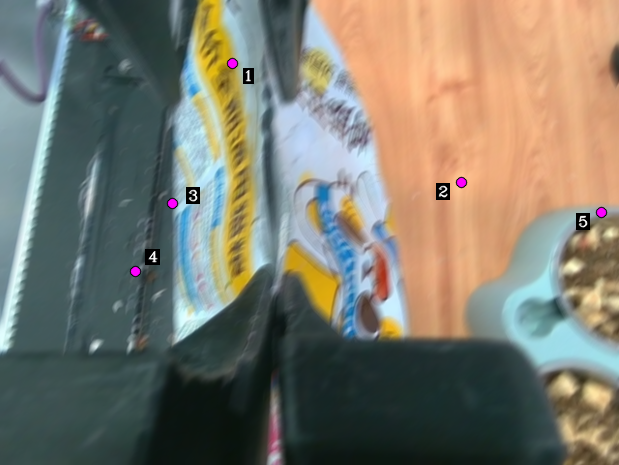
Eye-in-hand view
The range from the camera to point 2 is 44.9 cm.
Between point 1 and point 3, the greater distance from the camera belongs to point 3.
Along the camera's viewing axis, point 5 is 39.3 cm out.
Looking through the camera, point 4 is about 40.9 cm away.
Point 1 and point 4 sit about 30.0 cm from each other.
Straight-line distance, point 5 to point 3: 42.2 cm.
